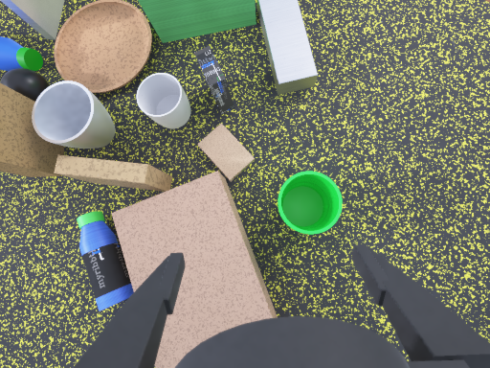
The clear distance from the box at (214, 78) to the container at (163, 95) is 1.3 inches.
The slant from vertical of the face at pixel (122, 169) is 90 deg.
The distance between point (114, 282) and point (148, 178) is 5.2 inches.
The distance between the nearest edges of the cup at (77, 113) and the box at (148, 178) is 0.6 inches.
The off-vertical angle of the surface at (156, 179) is 0 deg.
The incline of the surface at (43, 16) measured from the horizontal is 90 deg.
